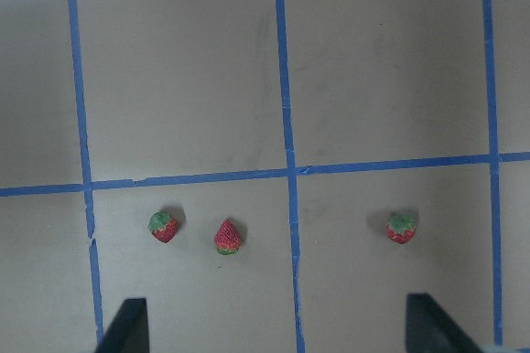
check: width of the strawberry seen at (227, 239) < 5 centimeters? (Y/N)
Y
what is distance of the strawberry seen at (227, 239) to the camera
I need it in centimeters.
The depth is 48.2 centimeters.
